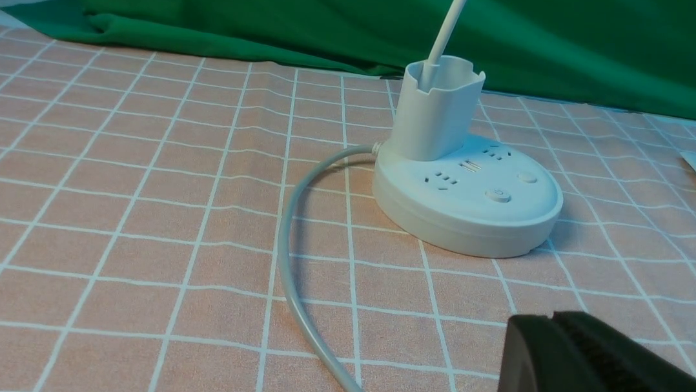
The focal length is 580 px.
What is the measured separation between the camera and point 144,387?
0.261m

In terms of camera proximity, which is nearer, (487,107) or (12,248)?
(12,248)

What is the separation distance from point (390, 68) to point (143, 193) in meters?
0.340

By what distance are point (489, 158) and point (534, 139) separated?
130 millimetres

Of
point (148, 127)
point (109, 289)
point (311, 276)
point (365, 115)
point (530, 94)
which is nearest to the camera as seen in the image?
point (109, 289)

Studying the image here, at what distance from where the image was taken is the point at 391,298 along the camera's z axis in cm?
34.0

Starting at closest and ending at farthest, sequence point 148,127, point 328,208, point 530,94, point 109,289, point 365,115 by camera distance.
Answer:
point 109,289, point 328,208, point 148,127, point 365,115, point 530,94

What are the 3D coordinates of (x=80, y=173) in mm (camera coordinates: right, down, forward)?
(-184, -16, 397)

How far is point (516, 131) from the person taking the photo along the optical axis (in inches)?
22.05

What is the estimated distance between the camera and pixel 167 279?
32.2cm

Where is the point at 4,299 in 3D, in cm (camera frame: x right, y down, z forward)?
(-17.5, 5.3, 29.2)

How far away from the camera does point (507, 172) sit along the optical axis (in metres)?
0.427

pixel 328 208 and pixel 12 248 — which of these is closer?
pixel 12 248

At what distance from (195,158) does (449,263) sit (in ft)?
0.663

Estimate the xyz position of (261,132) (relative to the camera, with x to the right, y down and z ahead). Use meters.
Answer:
(-0.072, -0.053, 0.484)

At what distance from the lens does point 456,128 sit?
42.1 cm

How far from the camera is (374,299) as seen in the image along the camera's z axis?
1.103 feet

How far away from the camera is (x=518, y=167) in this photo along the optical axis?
43.5cm

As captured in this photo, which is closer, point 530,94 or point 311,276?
point 311,276

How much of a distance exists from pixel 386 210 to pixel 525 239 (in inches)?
3.68

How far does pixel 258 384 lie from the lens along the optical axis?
27.3 cm

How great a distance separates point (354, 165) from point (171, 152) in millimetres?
141

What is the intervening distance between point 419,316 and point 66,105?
33.7cm
